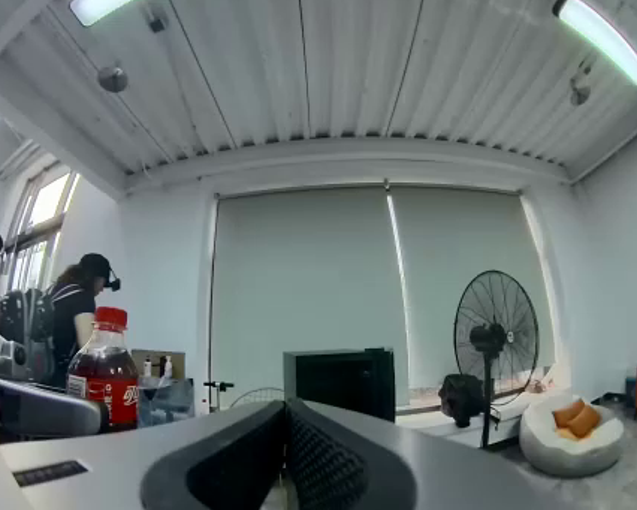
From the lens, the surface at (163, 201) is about 2.06 metres away.
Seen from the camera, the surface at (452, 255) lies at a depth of 2.06 metres.
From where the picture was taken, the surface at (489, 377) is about 1.09 metres away.
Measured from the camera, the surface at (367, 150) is 2.10 metres away.
